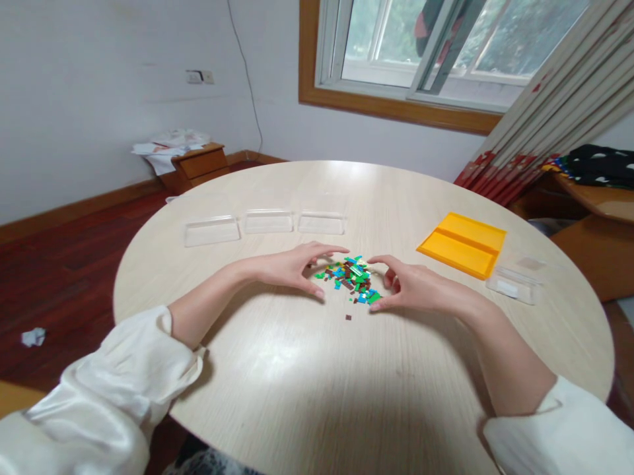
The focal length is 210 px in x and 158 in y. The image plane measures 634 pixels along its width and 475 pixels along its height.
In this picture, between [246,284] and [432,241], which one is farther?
[432,241]

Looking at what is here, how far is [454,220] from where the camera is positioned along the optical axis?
483 millimetres

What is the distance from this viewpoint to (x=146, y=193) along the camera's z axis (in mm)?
1611

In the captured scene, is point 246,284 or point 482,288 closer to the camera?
point 246,284

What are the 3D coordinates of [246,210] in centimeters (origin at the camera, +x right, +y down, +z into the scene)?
(-15.5, -7.9, 46.9)

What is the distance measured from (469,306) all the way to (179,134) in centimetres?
193.5

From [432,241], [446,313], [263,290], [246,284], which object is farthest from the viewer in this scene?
[432,241]

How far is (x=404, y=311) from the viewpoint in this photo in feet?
0.988

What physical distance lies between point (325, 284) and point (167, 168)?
1.564 m

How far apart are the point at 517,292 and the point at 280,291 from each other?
0.385 meters

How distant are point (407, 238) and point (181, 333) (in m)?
0.403

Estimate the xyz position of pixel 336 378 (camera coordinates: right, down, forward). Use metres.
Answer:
(0.022, 0.209, 0.232)

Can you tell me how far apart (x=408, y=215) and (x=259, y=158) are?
7.684ft

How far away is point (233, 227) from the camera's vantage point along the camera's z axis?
0.422 metres

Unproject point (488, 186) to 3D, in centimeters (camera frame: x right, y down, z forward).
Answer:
(120.6, -47.9, 145.8)

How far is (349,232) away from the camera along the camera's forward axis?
0.431 metres

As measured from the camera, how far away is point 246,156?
2.401 metres

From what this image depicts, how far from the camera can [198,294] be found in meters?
0.236

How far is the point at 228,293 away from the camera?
24.8cm

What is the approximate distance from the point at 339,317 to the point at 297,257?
4.89 inches

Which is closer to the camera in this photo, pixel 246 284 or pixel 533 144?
pixel 246 284

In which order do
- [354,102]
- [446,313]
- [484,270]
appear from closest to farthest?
[446,313] < [484,270] < [354,102]

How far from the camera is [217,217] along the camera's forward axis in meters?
0.437
